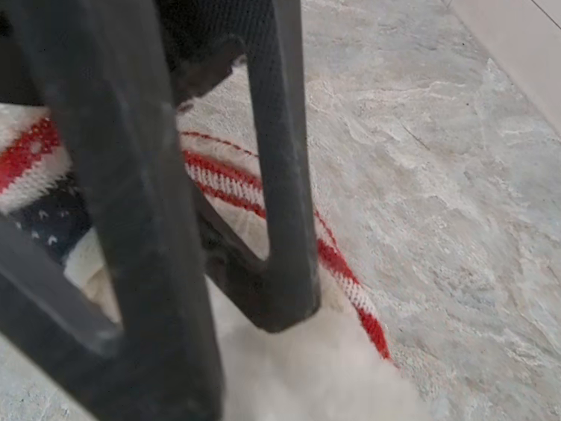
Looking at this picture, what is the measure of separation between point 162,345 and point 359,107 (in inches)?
19.97

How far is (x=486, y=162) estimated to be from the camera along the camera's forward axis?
55.8 centimetres

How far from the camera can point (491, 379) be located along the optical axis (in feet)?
1.284

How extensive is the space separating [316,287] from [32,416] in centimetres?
24.1

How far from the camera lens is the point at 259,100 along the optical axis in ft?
0.352

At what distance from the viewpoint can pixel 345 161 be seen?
48.4cm

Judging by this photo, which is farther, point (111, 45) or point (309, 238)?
point (309, 238)

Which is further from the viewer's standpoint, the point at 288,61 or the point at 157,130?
the point at 288,61

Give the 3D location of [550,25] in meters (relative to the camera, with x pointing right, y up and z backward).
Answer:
(0.348, 0.225, -0.670)

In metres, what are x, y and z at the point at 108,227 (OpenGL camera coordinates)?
(-0.020, -0.002, -0.056)

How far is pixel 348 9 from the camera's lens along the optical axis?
0.665m

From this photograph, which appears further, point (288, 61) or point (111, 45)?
point (288, 61)

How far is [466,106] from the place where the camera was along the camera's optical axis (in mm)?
613

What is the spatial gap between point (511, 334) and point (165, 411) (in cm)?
42.2

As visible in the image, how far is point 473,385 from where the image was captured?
383 mm

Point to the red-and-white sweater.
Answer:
(32, 163)

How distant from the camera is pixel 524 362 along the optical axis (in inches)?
16.23

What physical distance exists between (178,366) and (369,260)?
0.372m
